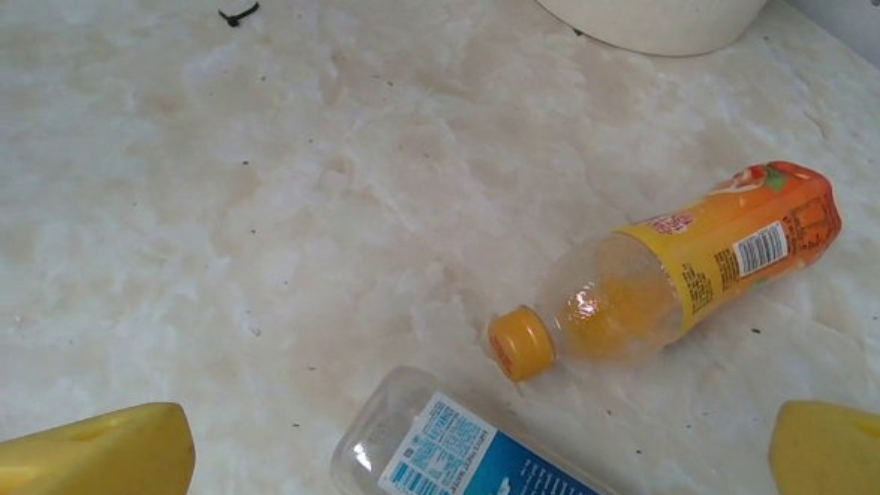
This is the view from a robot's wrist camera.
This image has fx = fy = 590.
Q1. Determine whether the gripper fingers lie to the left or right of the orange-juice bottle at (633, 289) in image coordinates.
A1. Left

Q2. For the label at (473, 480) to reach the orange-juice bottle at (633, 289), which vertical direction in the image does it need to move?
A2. Up

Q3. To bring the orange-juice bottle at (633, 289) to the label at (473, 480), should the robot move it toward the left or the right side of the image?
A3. Left

